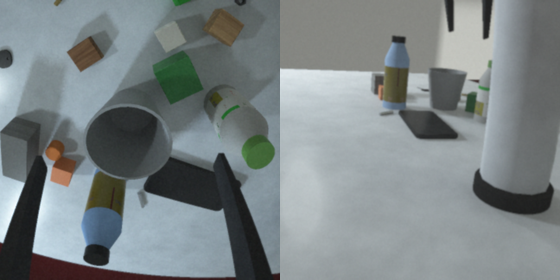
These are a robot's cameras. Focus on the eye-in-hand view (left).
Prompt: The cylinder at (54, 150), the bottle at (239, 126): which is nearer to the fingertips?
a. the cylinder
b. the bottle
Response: b

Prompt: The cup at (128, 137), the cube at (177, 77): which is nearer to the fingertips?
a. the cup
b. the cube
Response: b

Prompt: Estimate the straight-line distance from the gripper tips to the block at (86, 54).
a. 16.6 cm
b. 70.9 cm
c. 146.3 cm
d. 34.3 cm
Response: a

